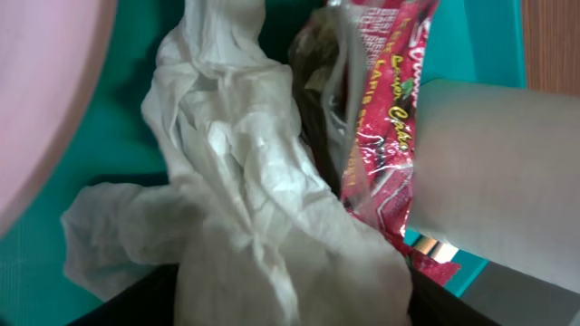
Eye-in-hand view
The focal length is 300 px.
<question>What is the fingertip distance to the teal tray near (113, 146)? Report lengths in centimetres. Round it.</question>
<answer>From the end effector fingertips to the teal tray near (113, 146) it is 6cm.</answer>
